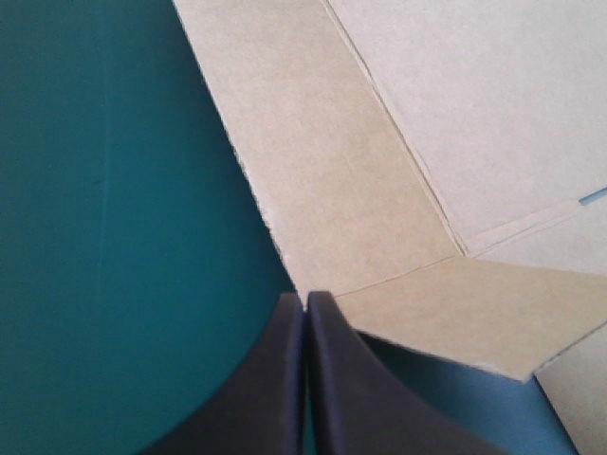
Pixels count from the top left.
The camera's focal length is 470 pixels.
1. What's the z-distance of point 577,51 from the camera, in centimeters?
The distance from the camera to point 577,51 is 24.6 centimeters.
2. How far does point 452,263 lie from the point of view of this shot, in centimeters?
The estimated depth of point 452,263 from the camera is 21.8 centimeters.
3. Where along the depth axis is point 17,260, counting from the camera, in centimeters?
Point 17,260 lies at roughly 29.6 centimeters from the camera.
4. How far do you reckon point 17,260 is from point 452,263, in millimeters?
Point 452,263 lies at a distance from point 17,260 of about 259 millimeters.
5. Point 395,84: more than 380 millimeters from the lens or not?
no
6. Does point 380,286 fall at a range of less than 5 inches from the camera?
no
